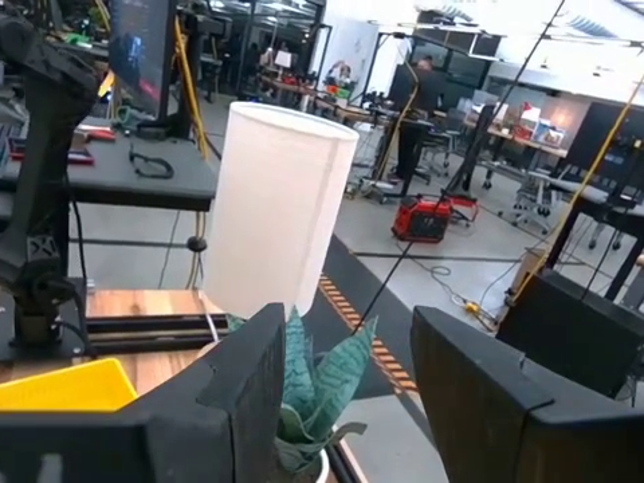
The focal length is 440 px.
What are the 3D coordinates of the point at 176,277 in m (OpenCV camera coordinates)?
(-0.835, 0.204, 2.478)

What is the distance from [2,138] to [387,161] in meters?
4.130

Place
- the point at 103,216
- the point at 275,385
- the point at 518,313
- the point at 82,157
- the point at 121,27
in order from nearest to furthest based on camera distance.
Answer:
the point at 275,385
the point at 82,157
the point at 121,27
the point at 518,313
the point at 103,216

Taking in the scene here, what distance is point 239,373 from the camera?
0.226 ft

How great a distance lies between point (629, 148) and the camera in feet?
8.285

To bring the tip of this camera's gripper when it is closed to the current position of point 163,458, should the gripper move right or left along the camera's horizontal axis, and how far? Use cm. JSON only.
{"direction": "left", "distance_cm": 2.2}

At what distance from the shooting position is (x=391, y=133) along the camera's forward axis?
4.738 metres

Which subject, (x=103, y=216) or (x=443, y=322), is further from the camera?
(x=103, y=216)

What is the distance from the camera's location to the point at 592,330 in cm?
207.7

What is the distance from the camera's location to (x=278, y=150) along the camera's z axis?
46.9 centimetres

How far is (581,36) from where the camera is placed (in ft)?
15.205

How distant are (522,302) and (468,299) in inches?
31.51

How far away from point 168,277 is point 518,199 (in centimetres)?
453.8

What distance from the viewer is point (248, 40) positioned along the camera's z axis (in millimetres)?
5074

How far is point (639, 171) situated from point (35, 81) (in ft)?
9.641

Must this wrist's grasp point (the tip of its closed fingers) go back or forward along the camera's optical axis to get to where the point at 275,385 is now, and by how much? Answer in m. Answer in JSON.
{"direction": "back", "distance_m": 0.020}

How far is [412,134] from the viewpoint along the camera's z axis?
15.689ft

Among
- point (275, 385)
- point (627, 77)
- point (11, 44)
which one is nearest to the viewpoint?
point (275, 385)

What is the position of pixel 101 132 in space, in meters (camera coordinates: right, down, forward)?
(-0.618, -0.306, 1.204)

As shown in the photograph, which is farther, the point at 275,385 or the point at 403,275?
the point at 403,275

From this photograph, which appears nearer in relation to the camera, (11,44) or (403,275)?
(11,44)

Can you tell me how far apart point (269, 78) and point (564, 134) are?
11.049 ft

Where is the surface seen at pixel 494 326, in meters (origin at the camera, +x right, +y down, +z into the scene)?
(1.122, 0.556, 2.864)

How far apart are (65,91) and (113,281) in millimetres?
1981

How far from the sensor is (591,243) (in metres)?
4.152

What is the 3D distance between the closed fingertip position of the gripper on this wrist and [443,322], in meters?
0.024

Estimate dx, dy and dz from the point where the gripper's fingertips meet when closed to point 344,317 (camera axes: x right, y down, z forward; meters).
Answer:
(0.116, 0.414, 2.388)
